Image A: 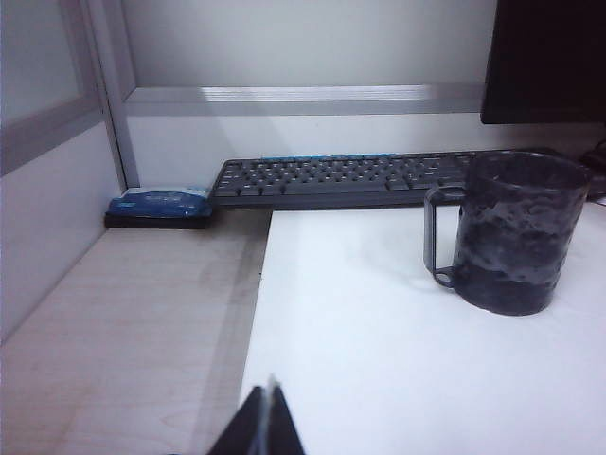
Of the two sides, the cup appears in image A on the right.
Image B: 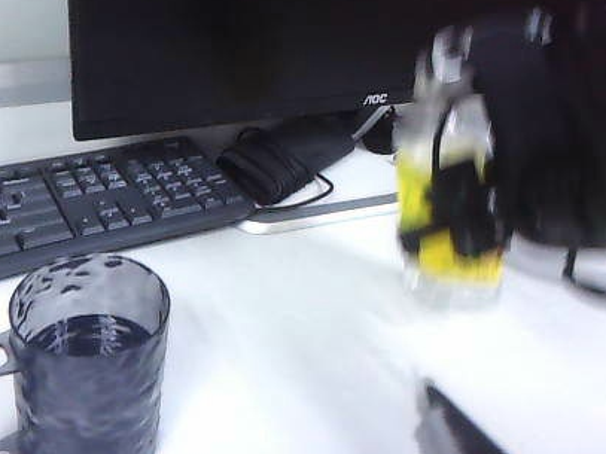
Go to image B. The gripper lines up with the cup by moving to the left.
